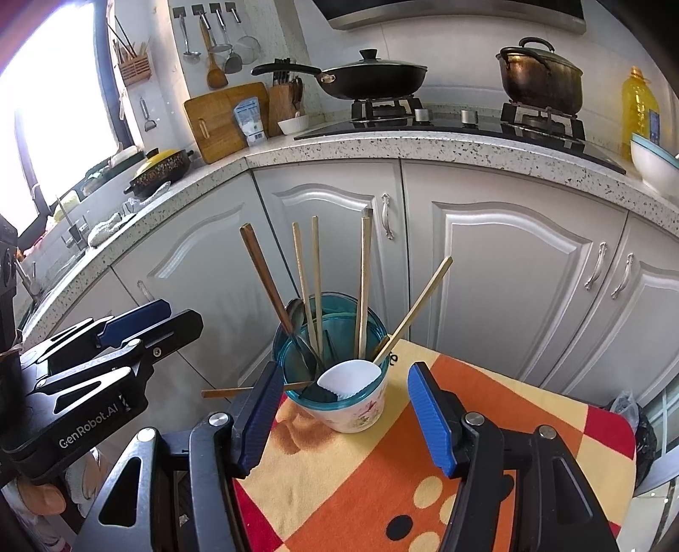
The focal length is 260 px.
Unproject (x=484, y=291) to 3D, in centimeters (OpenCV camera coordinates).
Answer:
(31.2, -2.2, 51.4)

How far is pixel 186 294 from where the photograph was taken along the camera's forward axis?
61.1 centimetres

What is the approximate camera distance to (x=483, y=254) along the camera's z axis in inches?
18.01

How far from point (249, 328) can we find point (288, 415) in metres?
0.552

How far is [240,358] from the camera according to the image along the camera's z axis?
834 millimetres

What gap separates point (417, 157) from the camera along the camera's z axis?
0.381m

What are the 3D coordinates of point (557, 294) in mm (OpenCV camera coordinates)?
(437, -13, 396)

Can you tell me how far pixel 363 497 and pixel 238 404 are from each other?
25.0 centimetres

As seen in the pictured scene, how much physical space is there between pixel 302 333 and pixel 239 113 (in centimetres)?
89.9

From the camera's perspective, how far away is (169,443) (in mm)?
66

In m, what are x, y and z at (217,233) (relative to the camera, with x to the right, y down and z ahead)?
(-0.338, -0.184, 0.637)

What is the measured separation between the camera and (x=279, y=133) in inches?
34.35

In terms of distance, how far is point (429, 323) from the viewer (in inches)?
27.13

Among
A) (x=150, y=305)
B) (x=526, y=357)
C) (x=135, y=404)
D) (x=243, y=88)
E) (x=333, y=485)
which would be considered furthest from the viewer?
(x=243, y=88)

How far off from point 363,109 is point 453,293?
0.609 metres

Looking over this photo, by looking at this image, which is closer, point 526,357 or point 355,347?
point 355,347

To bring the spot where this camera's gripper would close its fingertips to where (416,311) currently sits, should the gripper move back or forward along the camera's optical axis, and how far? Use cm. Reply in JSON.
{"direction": "forward", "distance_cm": 7.9}

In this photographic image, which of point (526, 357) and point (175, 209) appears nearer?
point (175, 209)

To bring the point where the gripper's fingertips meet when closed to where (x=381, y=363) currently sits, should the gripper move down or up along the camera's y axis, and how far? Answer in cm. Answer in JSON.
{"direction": "down", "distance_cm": 2.2}

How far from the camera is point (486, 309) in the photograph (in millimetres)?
540

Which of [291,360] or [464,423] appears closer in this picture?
[464,423]

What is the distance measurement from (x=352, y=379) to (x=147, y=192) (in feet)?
3.004

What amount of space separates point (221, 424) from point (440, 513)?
0.916 feet

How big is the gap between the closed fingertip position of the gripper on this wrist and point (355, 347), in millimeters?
163

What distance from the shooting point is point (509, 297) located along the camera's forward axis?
1.576 ft

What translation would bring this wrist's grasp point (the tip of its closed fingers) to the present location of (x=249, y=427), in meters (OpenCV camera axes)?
(-0.032, 0.006, -0.051)

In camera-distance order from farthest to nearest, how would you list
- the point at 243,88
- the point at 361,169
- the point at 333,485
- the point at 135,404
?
the point at 243,88
the point at 361,169
the point at 333,485
the point at 135,404
